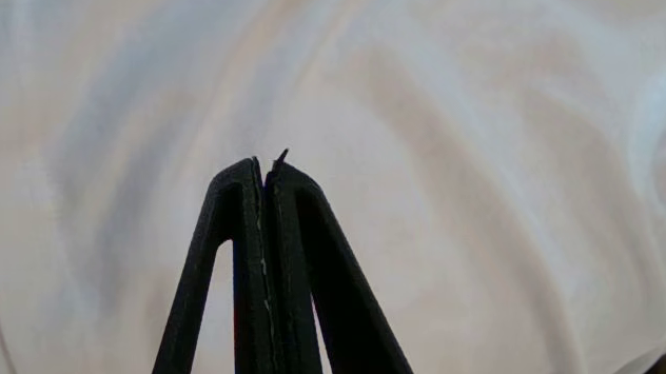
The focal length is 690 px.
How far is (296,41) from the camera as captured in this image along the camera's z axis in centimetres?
24.7

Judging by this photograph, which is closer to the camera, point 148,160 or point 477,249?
point 148,160

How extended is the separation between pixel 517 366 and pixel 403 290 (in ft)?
0.356

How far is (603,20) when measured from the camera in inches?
15.58

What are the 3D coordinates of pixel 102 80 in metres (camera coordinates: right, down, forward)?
(-0.069, -0.032, 0.197)

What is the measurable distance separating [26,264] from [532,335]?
0.279 metres

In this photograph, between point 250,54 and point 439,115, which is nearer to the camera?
point 250,54

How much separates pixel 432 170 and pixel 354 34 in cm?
7.4

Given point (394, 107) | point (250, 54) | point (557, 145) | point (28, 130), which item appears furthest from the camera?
point (557, 145)

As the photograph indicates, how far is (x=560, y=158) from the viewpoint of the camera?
1.238 feet

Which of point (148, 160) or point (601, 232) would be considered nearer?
point (148, 160)

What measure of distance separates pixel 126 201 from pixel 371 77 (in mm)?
114

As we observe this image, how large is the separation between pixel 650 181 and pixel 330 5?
26.6cm

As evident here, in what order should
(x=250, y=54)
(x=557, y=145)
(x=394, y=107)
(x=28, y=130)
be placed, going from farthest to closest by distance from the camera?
1. (x=557, y=145)
2. (x=394, y=107)
3. (x=250, y=54)
4. (x=28, y=130)

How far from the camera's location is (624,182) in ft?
1.367

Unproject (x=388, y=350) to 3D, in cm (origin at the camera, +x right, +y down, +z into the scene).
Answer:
(0.7, 2.1, 9.1)

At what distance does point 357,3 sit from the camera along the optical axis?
0.267 metres

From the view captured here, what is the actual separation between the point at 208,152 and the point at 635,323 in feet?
1.090

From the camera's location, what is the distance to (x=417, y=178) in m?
0.302

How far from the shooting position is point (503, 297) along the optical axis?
1.177 feet

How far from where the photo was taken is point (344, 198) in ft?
0.895

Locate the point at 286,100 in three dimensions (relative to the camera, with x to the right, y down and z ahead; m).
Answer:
(-0.017, -0.031, 0.247)

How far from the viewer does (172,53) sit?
21.3 cm
